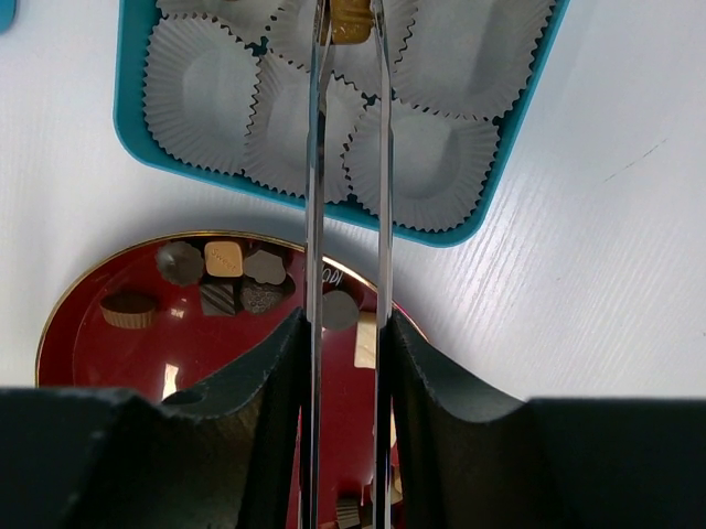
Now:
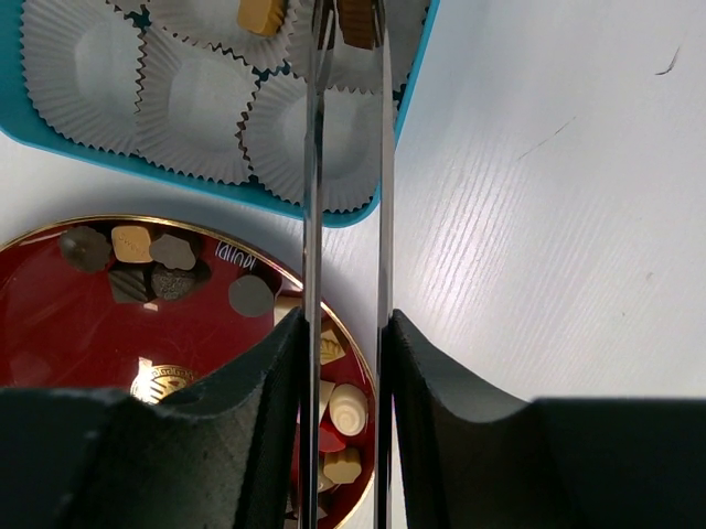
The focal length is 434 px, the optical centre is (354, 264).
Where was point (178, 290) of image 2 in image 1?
[266, 304]
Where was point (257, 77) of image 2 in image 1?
[365, 101]
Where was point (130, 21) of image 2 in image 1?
[250, 51]
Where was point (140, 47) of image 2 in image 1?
[257, 75]
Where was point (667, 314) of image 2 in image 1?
out of view
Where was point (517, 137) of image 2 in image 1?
[605, 159]
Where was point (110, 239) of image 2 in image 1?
[204, 254]
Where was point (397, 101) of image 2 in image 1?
[497, 126]
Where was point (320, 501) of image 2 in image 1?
hidden
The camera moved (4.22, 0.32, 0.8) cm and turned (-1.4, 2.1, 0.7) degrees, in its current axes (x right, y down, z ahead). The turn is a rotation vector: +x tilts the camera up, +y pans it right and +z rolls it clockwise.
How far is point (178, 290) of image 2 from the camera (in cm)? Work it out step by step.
Match in image 1: (266, 304)
Lens distortion: small
With the camera's turn undone = (266, 304) rotated by (1.4, -2.1, -0.7) degrees = (250, 295)
Parallax in x = 250 - 178 = 72 px
Pixels from centre = 250 - 354 = -104 px
Depth = (focal length * move right - pixels from centre * move ahead) / parallax = (434 * 4.22 - (-104) * 0.8) / 72 = (1831.48 - (-83.2)) / 72 = 1914.68 / 72 = 26.6 cm
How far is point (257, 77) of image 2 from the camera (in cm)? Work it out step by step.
Match in image 1: (365, 101)
Lens distortion: small
With the camera's turn undone = (365, 101) rotated by (1.4, -2.1, -0.7) degrees = (347, 89)
Parallax in x = 347 - 257 = 90 px
Pixels from centre = 347 - 354 = -7 px
Depth = (focal length * move right - pixels from centre * move ahead) / parallax = (434 * 4.22 - (-7) * 0.8) / 90 = (1831.48 - (-5.6)) / 90 = 1837.08 / 90 = 20.4 cm
